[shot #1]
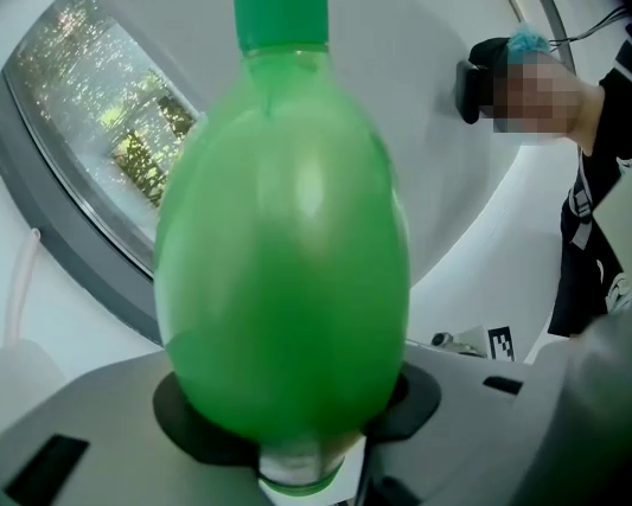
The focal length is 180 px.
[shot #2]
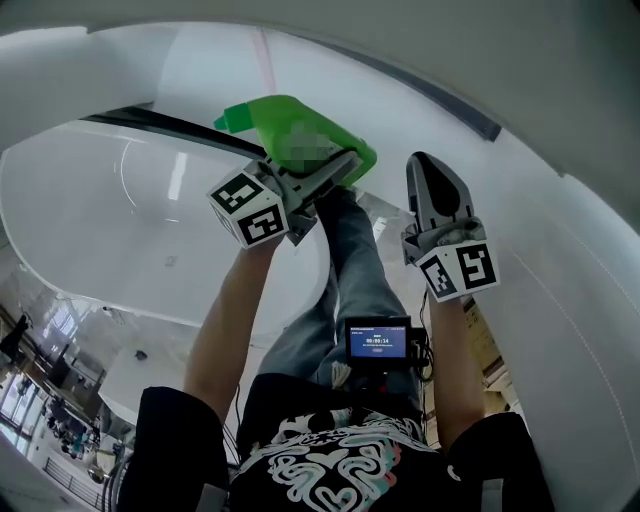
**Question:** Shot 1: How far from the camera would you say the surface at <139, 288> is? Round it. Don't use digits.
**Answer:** Nineteen centimetres

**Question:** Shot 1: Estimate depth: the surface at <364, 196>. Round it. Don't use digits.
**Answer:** Five centimetres

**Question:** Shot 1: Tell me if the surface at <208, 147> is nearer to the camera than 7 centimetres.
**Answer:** Yes

